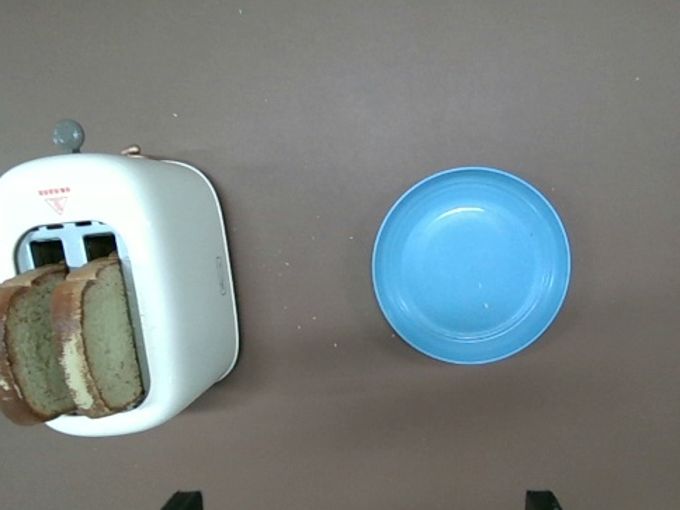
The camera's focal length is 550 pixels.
Q1. How much is the distance from the blue plate seen at x=472, y=255 to the tan bread slice seen at x=13, y=322 in mm?
A1. ~392 millimetres

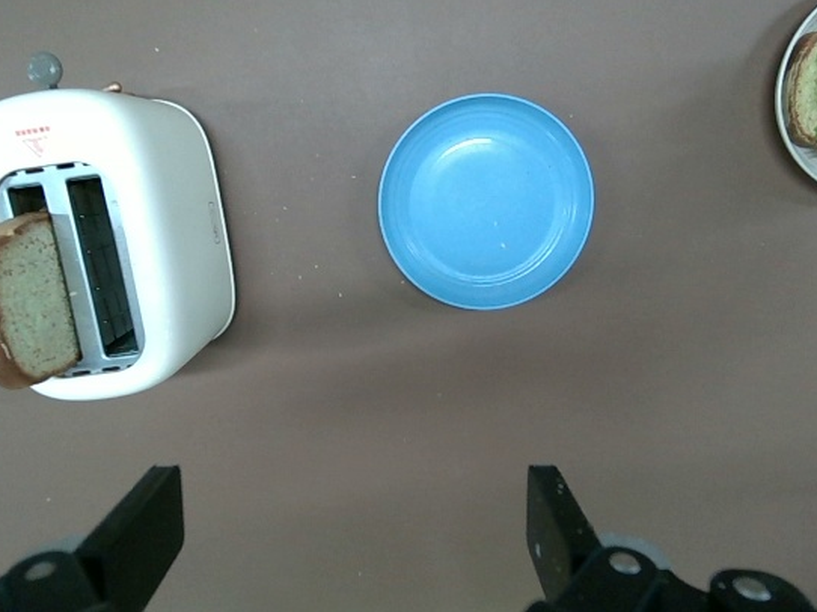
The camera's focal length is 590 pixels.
Q2. How much is the distance from the blue plate seen at x=487, y=181 to the slice seen at x=12, y=288 in mm?
A2. ~388 millimetres

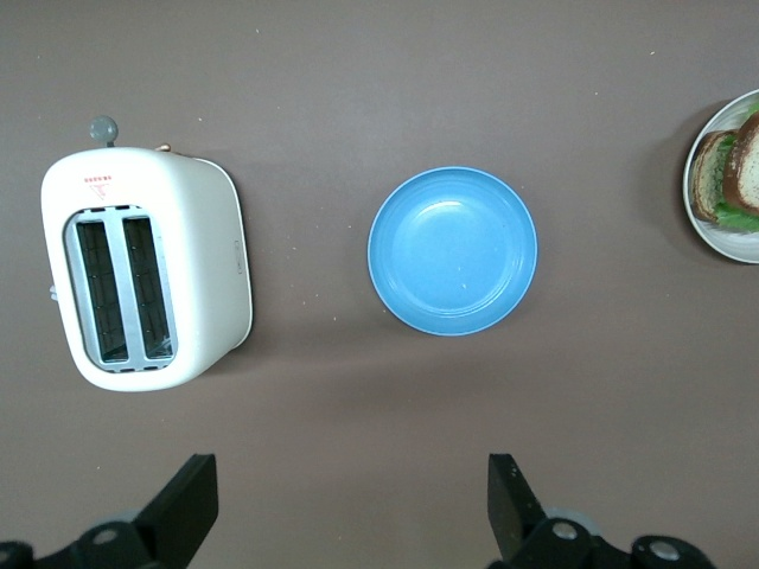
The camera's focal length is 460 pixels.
Q3. How much is the distance from the blue plate seen at x=452, y=236 to the toaster seen at x=144, y=224 in mm?
A3. ~330 millimetres

